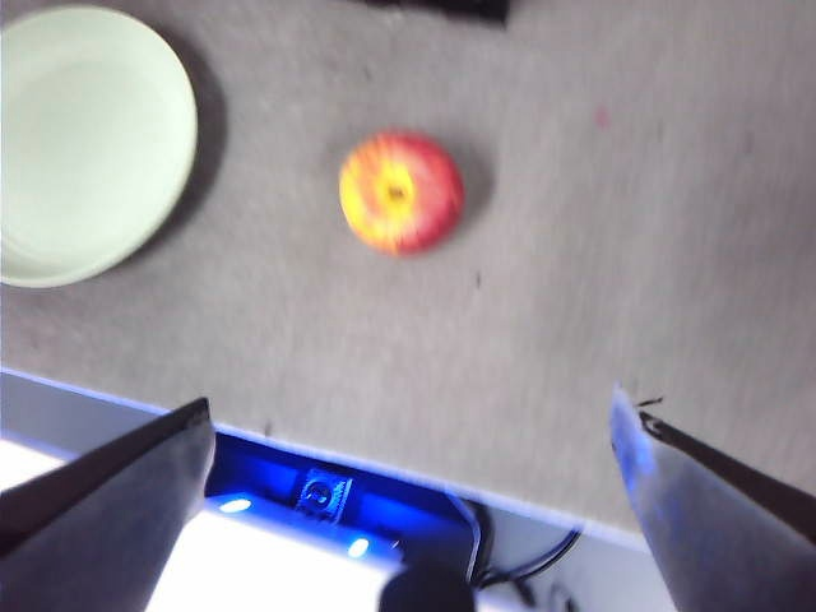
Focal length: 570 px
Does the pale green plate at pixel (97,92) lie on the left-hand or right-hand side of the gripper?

Left.

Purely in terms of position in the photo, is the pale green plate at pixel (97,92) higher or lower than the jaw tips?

Higher.

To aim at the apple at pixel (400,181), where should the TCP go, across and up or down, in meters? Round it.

0.01 m to the left; 0.02 m up.

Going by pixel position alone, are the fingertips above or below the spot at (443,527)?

Above.

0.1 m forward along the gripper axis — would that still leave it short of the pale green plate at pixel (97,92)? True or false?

True.

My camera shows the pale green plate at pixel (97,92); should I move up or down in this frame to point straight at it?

Up.

